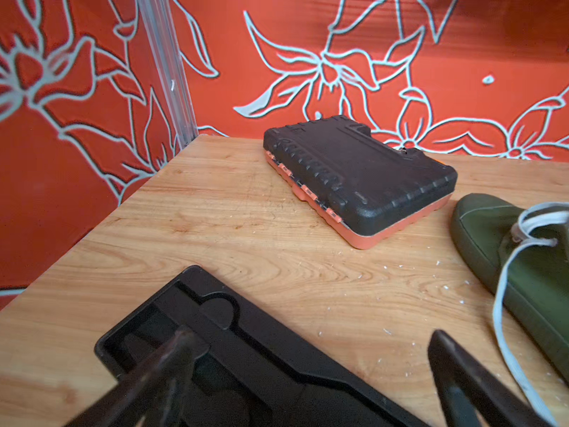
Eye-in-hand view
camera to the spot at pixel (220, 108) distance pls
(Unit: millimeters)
548
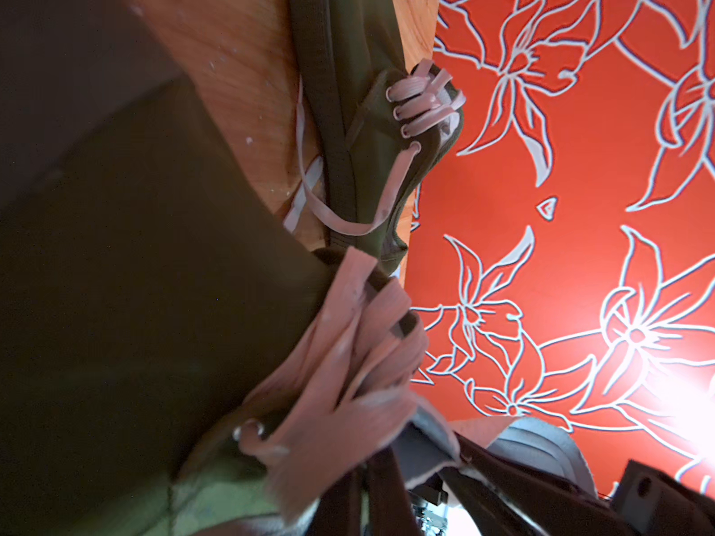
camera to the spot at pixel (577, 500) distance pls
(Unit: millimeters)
63
